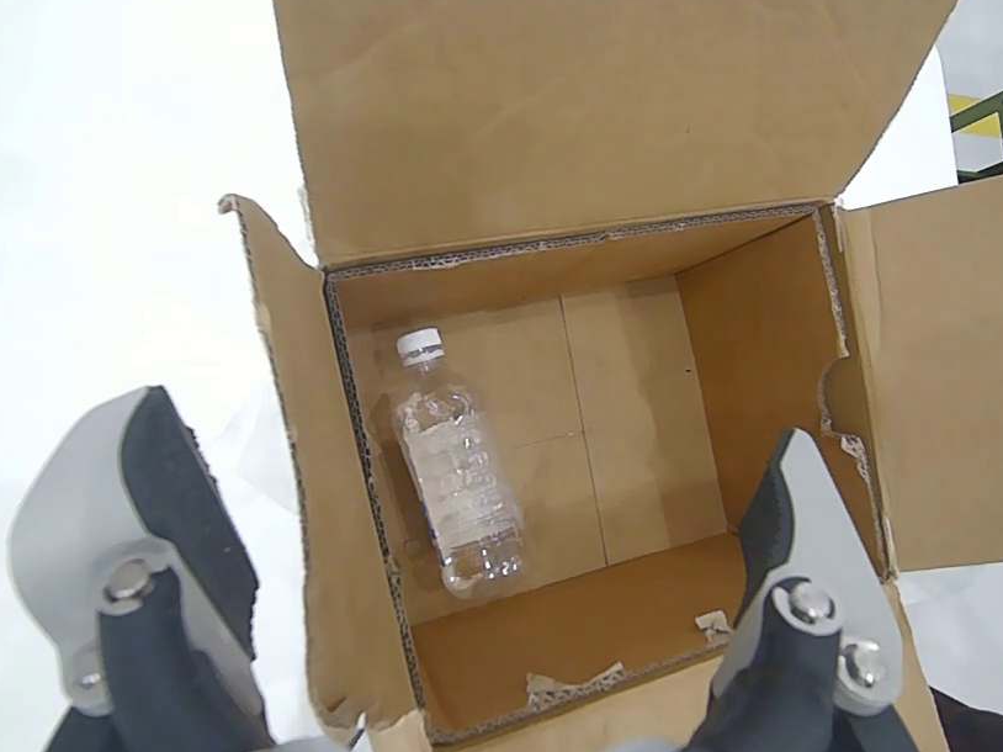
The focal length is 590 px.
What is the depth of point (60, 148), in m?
0.38
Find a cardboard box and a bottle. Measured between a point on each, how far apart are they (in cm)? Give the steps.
Cardboard box: at (596, 175), depth: about 27.9 cm
Bottle: at (454, 465), depth: about 40.1 cm
Difference across the image: about 16.7 cm
Depth difference = 40.1 - 27.9 = 12.2 cm
Distance = sqrt(difference across the image^2 + depth difference^2) = sqrt(16.7^2 + 12.2^2) = 20.7 cm
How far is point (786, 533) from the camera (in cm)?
9.4
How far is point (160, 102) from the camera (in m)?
0.40
